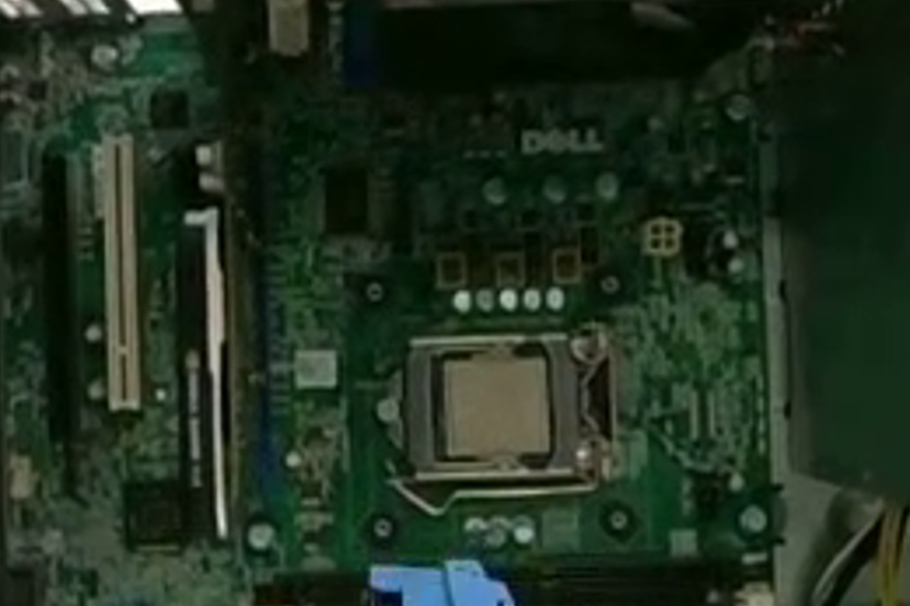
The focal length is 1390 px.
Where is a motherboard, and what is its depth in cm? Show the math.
Pixel: (341, 317)
Endpoints: (5, 394), (764, 375)
Span in the image = sqrt((764 - 5)^2 + (394 - 375)^2) = 759 px
Actual span ≈ 24.1 cm
Depth = focal length * actual span / span in the image = 1390 * 24.1 / 759 = 44.1 cm
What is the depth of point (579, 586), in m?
0.44
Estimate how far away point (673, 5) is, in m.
0.33
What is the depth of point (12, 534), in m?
0.44
